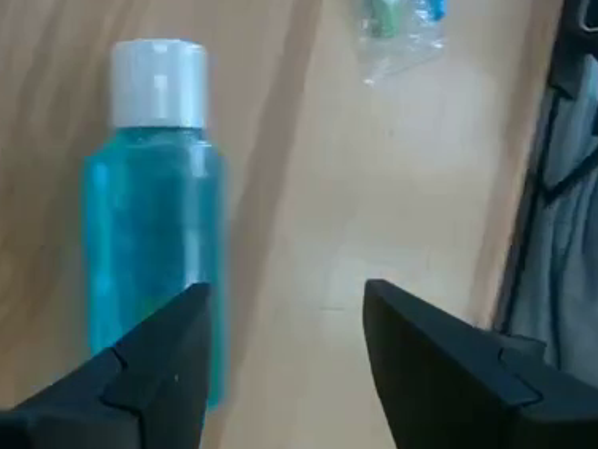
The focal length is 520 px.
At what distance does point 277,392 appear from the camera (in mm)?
167

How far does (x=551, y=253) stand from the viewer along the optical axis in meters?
0.263

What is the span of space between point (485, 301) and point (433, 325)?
162 millimetres

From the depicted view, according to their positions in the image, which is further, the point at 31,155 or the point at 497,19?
the point at 497,19

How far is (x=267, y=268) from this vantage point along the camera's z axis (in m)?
0.160

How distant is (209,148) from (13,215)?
0.158 feet

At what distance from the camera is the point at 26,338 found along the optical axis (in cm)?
11.7

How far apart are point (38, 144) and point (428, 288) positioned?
0.153 metres

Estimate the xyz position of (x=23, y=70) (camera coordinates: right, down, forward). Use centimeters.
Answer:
(-6.4, -3.5, 11.1)

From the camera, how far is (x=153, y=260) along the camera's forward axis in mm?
114

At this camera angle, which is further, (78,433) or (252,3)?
(252,3)

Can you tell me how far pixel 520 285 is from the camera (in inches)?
9.88

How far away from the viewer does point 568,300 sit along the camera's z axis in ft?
0.939

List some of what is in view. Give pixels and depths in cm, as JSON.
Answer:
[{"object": "teal tube", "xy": [151, 255], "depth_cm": 11.4}]

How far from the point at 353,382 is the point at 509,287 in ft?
0.327

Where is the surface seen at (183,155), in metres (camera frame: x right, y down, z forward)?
(-0.027, -0.016, 0.116)

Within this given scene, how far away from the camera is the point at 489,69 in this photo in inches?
8.73

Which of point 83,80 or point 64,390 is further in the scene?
point 83,80
